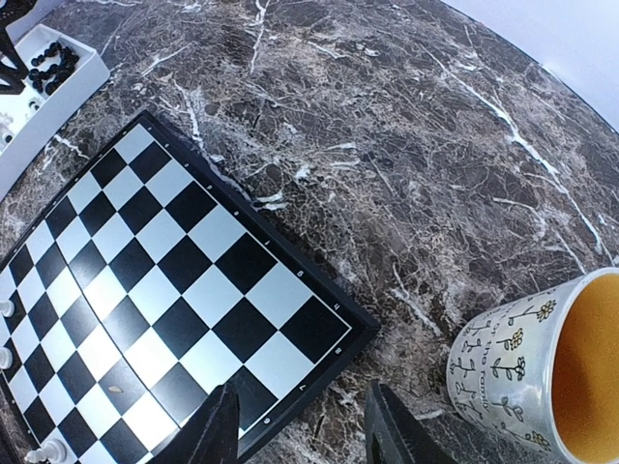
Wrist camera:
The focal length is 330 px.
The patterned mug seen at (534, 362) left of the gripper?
no

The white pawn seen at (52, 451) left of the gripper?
yes

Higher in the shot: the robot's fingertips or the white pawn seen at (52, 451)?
the robot's fingertips

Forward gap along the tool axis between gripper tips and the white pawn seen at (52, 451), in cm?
1.4 cm

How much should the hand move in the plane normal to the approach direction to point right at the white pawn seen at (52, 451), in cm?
19.1 cm to the left, 13.6 cm down

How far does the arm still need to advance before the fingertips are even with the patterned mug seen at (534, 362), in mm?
7 mm

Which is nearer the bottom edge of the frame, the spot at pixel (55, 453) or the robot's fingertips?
the spot at pixel (55, 453)

